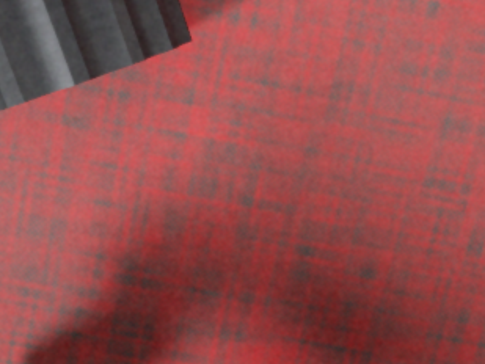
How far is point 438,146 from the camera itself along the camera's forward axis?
0.112 metres

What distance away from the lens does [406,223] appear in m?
0.115

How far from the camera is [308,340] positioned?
11.9 centimetres

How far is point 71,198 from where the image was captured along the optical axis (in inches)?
4.47

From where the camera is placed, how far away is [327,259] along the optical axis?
11.6 cm

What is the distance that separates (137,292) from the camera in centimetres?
11.7

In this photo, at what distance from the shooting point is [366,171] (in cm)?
11.3
